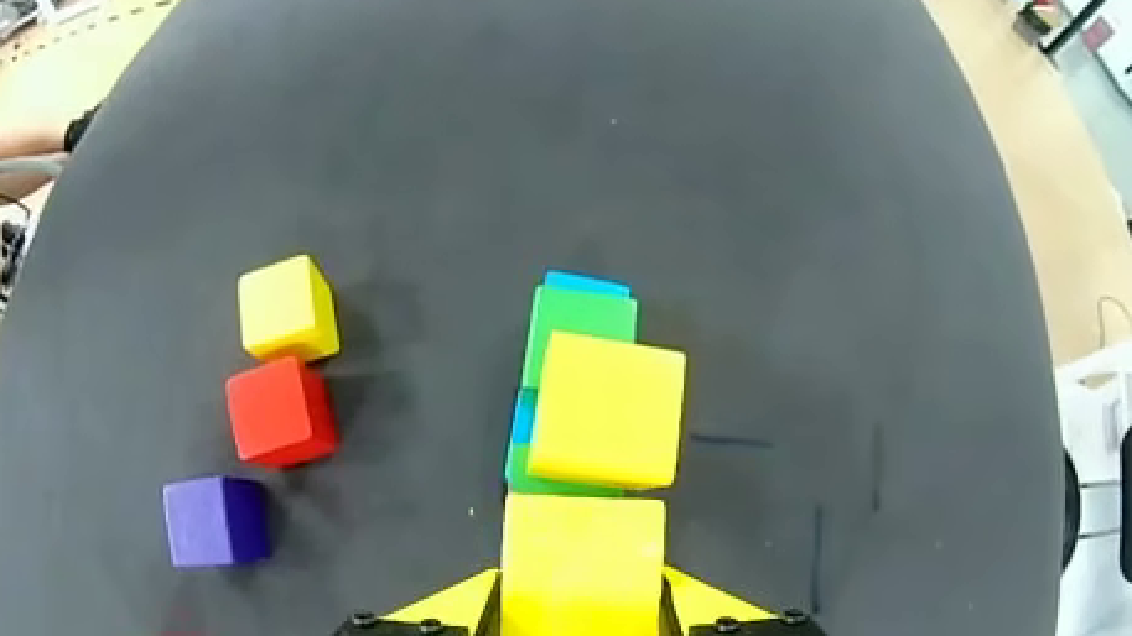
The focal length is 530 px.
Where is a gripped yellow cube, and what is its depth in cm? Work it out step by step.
Position in the image: (583, 567)
Endpoints: (501, 575), (665, 575)
Span in pixels = 665 - 501 = 164 px
True span ~ 3.2 cm
Depth = focal length * true span / span in pixels = 530 * 3.2 / 164 = 10.3 cm
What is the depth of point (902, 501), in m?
0.212
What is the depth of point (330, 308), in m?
0.187
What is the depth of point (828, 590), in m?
0.196
